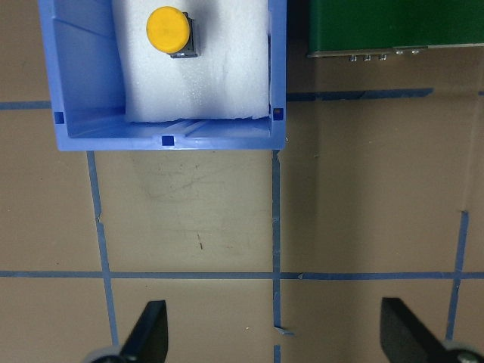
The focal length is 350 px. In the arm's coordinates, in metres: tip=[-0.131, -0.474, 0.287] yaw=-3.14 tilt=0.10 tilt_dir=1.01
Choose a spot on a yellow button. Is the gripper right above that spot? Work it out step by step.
Yellow button: pixel (167, 26)
Spot straight below the gripper: (267, 181)
Gap right in the image ≈ -0.087 m
Gap up in the image ≈ 0.162 m
Image right, in the arm's axes = (cos(yaw), sin(yaw)) = (cos(-3.14), sin(-3.14)) = (-1.000, -0.002)
Image up, in the arm's axes = (-sin(yaw), cos(yaw)) = (0.002, -1.000)
Move = gap right * image right + gap up * image up = -0.087 * (-1.000, -0.002) + 0.162 * (0.002, -1.000) = (0.087, -0.162) m
New position = tip + move = (-0.131, -0.474) + (0.087, -0.162) = (-0.044, -0.636) m
Distance to move = sqrt(0.087^2 + (-0.162)^2) = 0.184 m
Lined up (within 0.02 m)? 0.184 >= 0.02, so no
